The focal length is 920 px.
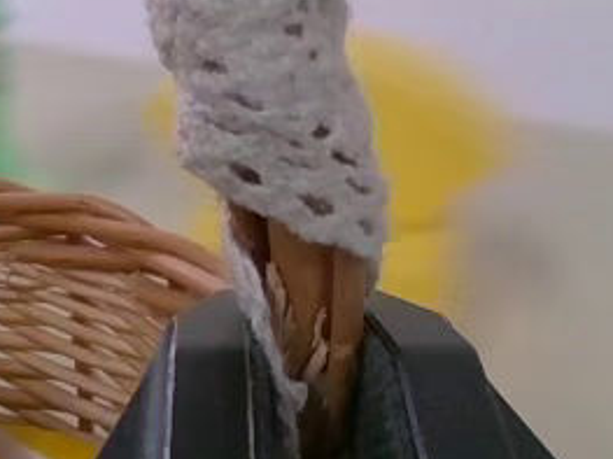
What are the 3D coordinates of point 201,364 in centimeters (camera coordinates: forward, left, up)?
(7.3, 0.8, -1.1)

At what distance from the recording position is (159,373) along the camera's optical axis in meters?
0.072

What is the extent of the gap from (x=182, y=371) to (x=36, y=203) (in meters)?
0.161

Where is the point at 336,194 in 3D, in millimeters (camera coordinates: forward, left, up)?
(74, -2, 3)

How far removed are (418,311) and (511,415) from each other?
0.55 inches

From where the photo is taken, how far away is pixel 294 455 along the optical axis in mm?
78

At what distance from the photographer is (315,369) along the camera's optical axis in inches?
3.04

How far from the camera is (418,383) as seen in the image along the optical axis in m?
0.073

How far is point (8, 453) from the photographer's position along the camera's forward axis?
0.726 ft

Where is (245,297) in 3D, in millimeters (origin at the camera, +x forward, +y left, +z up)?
(78, 5, -6)

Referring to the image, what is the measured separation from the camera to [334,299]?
7.6 cm

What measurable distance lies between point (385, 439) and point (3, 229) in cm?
17.2

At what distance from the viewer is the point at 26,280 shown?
22.9cm

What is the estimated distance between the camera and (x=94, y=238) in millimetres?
227

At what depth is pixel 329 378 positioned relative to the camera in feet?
0.255
